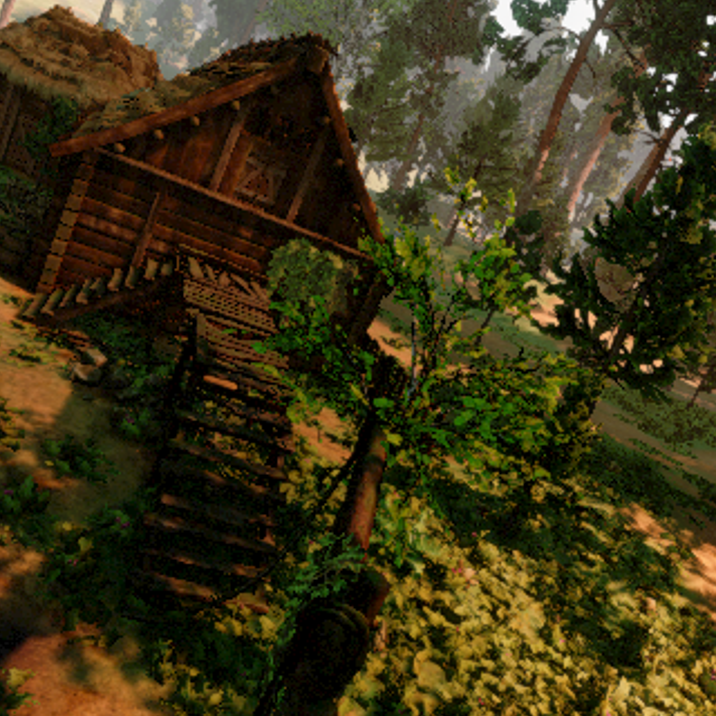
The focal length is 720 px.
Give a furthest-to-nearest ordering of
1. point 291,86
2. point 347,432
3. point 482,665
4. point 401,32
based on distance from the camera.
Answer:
point 401,32 → point 291,86 → point 347,432 → point 482,665

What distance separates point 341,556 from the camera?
425 cm

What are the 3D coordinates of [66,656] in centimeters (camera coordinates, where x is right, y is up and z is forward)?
(-302, -308, 760)

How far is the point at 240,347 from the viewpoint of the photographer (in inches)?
475

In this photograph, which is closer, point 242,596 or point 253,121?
point 242,596

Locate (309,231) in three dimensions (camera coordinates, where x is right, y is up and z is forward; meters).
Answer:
(-1.22, 3.29, 18.34)

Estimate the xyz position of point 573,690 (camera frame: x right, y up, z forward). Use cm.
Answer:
(302, -461, 1008)

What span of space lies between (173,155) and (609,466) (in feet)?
44.4

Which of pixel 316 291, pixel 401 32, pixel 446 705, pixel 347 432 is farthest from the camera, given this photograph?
pixel 401 32

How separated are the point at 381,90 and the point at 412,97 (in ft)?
11.9

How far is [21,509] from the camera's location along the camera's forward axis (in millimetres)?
9111

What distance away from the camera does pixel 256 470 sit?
9.84 meters

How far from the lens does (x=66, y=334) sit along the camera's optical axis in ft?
49.1

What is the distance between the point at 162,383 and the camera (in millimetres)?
13351

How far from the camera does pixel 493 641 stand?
1035 centimetres

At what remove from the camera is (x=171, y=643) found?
8.04 metres

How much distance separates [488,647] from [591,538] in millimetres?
5652

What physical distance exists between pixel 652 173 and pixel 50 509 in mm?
39587

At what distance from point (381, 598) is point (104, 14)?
8747cm

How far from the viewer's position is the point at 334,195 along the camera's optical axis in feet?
60.9

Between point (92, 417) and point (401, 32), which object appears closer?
point (92, 417)

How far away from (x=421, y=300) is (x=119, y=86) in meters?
24.6

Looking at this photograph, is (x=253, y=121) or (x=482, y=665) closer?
(x=482, y=665)
